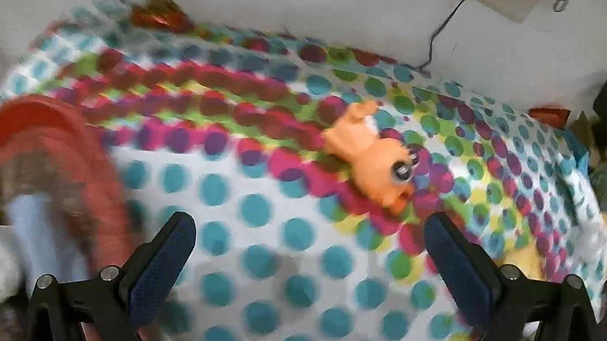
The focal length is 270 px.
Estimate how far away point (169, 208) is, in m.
0.18
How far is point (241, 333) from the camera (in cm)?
14.2
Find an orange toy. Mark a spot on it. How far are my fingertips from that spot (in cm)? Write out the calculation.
Where the fingertips would meet: at (309, 206), depth ≈ 13.1 cm
Orange toy: at (373, 158), depth ≈ 18.2 cm
Ahead = object depth − fingertip depth = 18.2 − 13.1 = 5.1 cm
Right of the fingertips ≈ 4.3 cm
Down from the fingertips ≈ -1.9 cm
Distance = √(ahead² + right² + down²) = √(5.1² + 4.3² + (-1.9)²) = 6.9 cm
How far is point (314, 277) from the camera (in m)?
0.17
